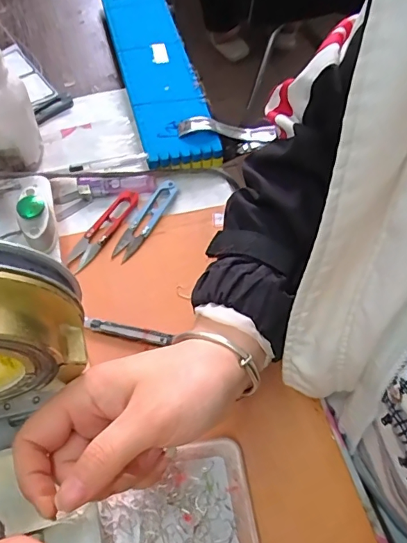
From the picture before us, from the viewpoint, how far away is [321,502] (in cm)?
32.2

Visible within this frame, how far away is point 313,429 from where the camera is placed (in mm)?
348

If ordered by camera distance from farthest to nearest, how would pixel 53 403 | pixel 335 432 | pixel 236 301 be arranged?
pixel 335 432, pixel 236 301, pixel 53 403

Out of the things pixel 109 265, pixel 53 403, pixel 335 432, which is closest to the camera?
pixel 53 403

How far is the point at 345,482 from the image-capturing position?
33.1cm

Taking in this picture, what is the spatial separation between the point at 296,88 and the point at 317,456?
0.885 feet

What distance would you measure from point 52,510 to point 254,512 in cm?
16.1

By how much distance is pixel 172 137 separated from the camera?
0.48 m

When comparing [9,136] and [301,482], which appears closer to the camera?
[301,482]

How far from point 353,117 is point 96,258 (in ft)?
0.92

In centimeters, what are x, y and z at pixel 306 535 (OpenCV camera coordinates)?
(7.1, 18.2, 30.8)

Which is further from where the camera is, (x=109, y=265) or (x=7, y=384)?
(x=109, y=265)

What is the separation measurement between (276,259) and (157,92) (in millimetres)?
302

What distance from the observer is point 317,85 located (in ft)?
1.02

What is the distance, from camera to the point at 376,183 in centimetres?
20.7

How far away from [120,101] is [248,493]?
0.44 m

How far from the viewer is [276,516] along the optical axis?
313mm

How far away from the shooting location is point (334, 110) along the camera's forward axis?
306 millimetres

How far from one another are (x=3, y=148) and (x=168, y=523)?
36.1cm

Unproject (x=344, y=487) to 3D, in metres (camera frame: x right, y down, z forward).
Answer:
(0.103, 0.158, 0.329)

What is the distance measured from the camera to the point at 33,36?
0.59 metres

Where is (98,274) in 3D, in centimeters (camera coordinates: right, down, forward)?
(-9.7, 0.3, 40.7)

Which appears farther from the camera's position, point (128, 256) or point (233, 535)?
point (128, 256)
